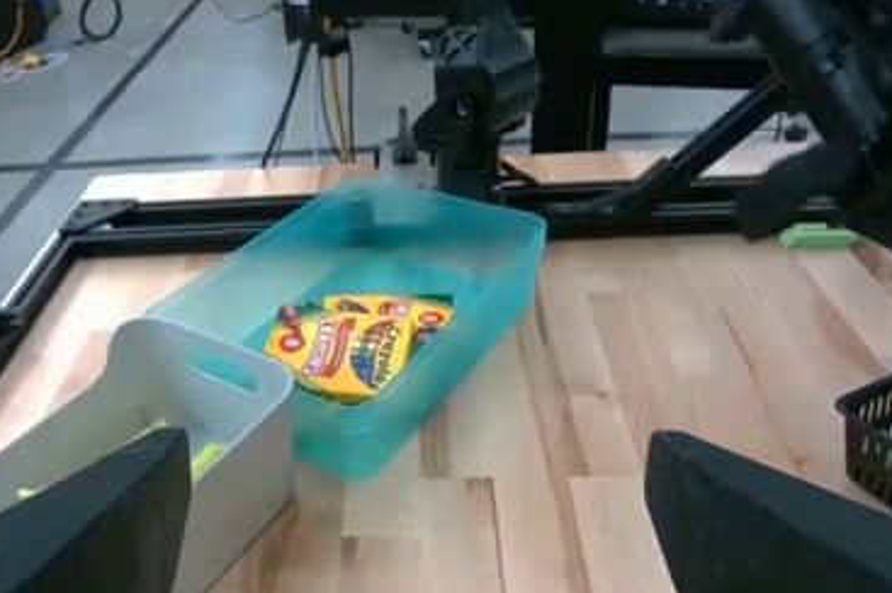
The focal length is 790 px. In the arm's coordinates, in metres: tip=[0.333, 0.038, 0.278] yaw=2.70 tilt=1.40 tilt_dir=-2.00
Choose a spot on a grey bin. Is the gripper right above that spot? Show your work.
Grey bin: pixel (181, 377)
Where the gripper would land: below the picture
Error right in the picture ≈ -0.137 m
Error up in the picture ≈ 0.334 m
Picture right, in the arm's axes = (cos(yaw), sin(yaw)) = (cos(2.70), sin(2.70)) = (-0.904, 0.427)
Picture up, in the arm's axes = (-sin(yaw), cos(yaw)) = (-0.427, -0.904)
Move = error right × picture right + error up × picture up = -0.137 × (-0.904, 0.427) + 0.334 × (-0.427, -0.904) = (-0.019, -0.360) m
Goal = tip + move = (0.333, 0.038) + (-0.019, -0.360) = (0.314, -0.322) m
Distance to move = √((-0.019)² + (-0.360)²) = 0.361 m
Lined up (within 0.02 m)? 0.361 ≥ 0.02, so no
